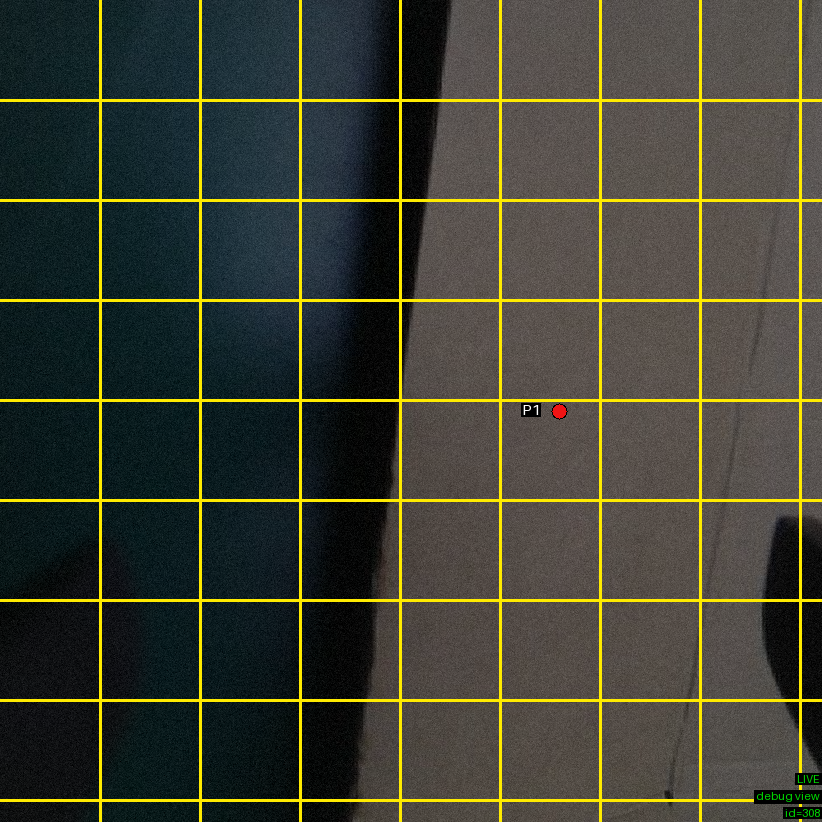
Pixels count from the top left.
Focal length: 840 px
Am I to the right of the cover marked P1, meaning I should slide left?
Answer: no
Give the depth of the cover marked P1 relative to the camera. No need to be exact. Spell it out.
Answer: twenty-one centimetres
